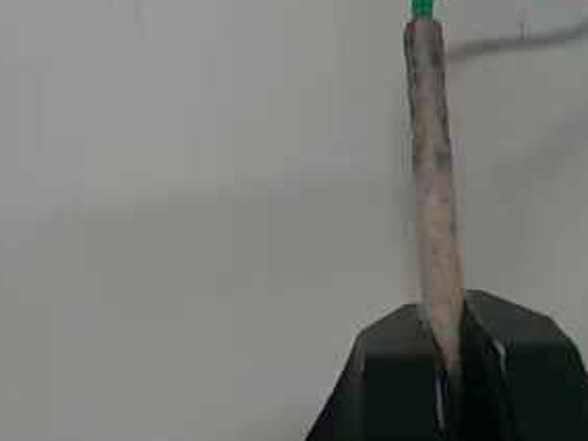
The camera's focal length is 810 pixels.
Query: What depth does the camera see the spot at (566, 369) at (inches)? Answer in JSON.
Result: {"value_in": 2.8}
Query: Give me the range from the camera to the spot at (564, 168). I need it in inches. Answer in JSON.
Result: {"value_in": 4.5}
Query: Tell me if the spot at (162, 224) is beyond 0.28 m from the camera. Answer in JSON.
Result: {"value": false}
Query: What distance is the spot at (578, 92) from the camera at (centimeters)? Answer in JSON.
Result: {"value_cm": 11.8}
